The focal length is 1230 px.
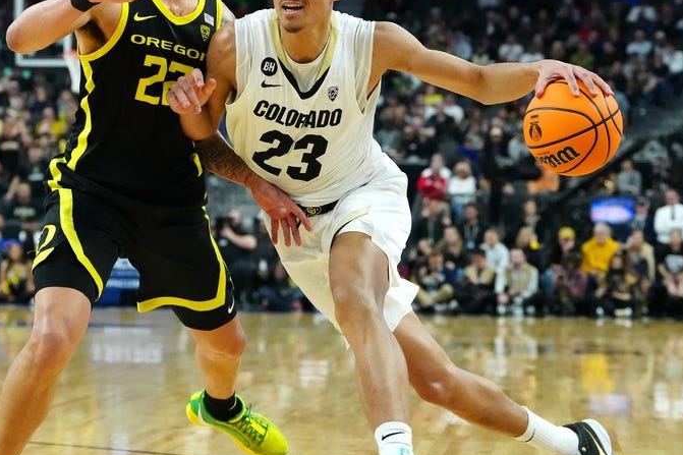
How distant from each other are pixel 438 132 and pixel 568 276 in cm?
366

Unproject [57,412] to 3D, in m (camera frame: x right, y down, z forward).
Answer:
(-1.64, 1.07, 7.08)

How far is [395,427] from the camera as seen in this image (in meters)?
3.88

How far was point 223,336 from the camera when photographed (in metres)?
4.99

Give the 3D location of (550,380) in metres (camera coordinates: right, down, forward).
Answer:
(1.50, 1.10, 8.96)

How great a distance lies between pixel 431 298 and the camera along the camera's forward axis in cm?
1550

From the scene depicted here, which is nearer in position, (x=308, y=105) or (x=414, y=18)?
(x=308, y=105)

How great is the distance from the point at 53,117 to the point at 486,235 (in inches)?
304

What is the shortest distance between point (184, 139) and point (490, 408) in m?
1.52

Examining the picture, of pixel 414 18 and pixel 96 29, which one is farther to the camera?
pixel 414 18

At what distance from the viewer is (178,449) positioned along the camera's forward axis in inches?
235

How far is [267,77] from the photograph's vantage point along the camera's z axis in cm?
451

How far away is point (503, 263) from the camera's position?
15.7 meters

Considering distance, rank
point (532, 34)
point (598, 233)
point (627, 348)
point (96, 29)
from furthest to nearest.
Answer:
point (532, 34), point (598, 233), point (627, 348), point (96, 29)

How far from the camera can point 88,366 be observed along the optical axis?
31.5 feet

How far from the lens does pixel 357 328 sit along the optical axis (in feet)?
13.5

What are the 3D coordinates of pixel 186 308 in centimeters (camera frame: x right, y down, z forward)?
(-61, 32, 483)

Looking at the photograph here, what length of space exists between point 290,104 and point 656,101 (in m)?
16.4

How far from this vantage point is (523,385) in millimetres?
8631

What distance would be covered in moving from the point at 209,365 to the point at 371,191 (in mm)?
1130

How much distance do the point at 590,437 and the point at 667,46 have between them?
58.7 ft

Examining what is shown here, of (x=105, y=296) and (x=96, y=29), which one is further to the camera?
(x=105, y=296)

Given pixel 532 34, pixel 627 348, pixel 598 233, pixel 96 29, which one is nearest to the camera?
pixel 96 29
